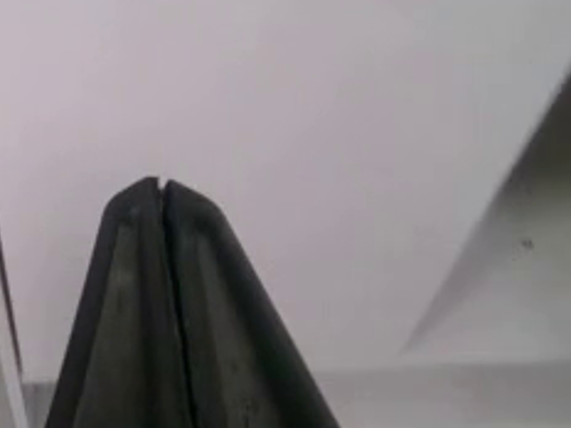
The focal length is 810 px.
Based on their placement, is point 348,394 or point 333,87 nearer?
point 333,87

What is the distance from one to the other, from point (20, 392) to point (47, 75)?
0.285 m

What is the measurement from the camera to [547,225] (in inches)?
26.93

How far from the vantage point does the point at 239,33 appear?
337 mm

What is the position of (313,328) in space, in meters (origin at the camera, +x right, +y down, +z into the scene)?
(0.016, 0.074, 0.537)

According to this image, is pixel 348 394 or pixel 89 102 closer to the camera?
pixel 89 102

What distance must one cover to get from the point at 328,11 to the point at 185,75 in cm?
6.3

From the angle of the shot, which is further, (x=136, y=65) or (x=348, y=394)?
(x=348, y=394)

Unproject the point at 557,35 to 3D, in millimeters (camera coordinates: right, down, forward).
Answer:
(111, -75, 376)

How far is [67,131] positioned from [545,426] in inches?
20.59

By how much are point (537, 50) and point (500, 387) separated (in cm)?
41.5

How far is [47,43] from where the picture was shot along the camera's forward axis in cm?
31.7

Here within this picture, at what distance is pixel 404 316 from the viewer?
1.781 ft

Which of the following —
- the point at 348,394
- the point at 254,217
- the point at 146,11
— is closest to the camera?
the point at 146,11

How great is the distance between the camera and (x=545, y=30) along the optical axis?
0.372 meters

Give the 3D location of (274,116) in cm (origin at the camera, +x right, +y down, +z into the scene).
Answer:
(-0.7, -4.4, 37.9)

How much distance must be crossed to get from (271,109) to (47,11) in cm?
11.4

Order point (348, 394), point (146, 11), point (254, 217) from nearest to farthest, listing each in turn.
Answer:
point (146, 11), point (254, 217), point (348, 394)

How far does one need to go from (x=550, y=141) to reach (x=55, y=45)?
0.511 metres

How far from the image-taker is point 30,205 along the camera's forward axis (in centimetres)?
39.1

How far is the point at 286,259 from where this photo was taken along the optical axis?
1.541 feet

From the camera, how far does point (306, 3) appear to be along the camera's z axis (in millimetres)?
333

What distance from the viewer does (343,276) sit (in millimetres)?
494
